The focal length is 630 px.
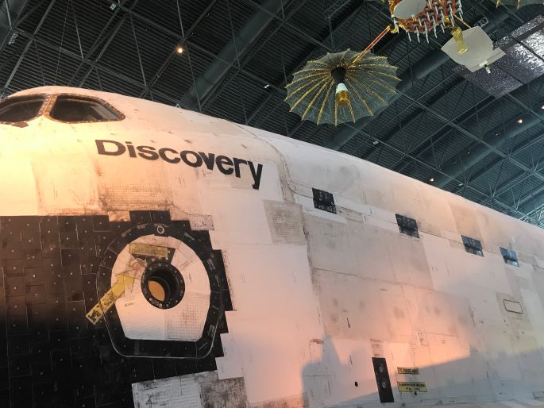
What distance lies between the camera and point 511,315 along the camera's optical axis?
25.1 feet

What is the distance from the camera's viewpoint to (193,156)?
212 inches

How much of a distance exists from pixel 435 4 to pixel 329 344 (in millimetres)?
9382

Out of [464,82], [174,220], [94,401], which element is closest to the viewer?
[94,401]

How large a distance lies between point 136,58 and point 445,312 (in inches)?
540

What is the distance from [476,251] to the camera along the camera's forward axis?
25.4 ft

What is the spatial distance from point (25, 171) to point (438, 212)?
15.8 ft

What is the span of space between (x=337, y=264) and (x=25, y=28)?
46.0 ft

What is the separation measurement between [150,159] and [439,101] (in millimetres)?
19371

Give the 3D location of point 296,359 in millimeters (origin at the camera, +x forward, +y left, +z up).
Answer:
(4900, -186, -1183)

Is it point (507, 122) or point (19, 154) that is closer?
point (19, 154)

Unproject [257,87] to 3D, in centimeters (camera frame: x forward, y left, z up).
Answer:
(1980, 45, 366)

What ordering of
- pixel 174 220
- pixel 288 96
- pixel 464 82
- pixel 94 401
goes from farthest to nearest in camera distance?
pixel 464 82 > pixel 288 96 > pixel 174 220 > pixel 94 401

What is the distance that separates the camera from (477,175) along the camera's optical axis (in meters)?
28.8

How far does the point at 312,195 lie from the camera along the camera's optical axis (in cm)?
601

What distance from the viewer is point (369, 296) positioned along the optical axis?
5.81 m

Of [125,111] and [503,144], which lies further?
[503,144]

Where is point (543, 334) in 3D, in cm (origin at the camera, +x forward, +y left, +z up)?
(813, -339, -163)

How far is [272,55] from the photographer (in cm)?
1893

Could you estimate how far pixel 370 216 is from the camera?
21.2 ft

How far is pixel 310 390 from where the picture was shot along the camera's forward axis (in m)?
4.87

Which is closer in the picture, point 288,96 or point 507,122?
point 288,96

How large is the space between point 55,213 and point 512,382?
5.27 meters
